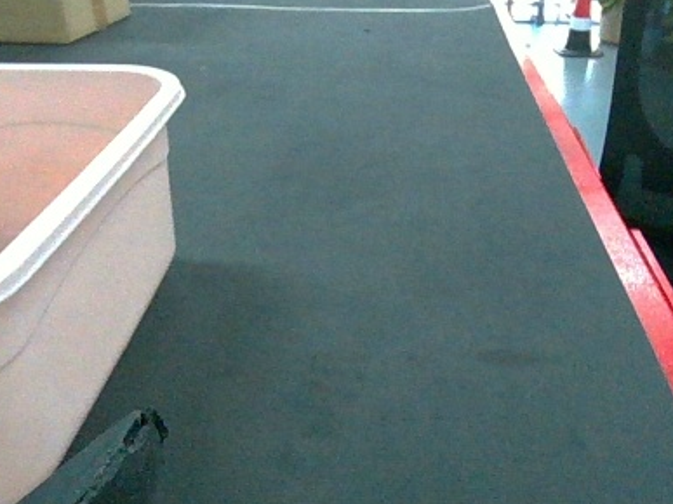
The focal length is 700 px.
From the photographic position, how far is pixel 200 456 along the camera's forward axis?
1.267 ft

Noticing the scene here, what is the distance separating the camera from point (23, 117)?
0.53 m

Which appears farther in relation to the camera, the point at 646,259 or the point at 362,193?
the point at 362,193

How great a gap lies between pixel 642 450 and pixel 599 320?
0.417 feet

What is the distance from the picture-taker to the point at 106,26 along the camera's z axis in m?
1.35

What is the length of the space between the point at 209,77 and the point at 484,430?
0.79 metres

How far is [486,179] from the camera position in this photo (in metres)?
0.71

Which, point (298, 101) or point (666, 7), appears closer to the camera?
point (298, 101)

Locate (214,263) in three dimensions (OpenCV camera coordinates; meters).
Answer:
(-0.098, 0.010, 0.571)

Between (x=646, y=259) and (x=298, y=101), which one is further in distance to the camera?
(x=298, y=101)

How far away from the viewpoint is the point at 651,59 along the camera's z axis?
1275 millimetres

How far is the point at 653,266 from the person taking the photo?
0.55 metres

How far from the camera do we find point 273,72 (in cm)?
107.0

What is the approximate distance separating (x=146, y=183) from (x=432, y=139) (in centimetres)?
43.7

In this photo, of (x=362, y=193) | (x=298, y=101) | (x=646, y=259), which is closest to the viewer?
(x=646, y=259)

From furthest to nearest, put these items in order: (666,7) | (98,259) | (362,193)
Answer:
(666,7), (362,193), (98,259)

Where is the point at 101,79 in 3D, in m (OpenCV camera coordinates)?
(-0.167, -0.124, 0.512)

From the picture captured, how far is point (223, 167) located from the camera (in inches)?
29.65

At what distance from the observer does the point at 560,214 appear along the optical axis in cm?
64.2

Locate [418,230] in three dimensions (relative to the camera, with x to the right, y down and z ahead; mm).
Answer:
(73, -19, 618)

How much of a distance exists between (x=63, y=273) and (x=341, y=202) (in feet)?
1.19

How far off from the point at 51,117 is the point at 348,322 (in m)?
0.27

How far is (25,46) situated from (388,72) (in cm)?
63.3
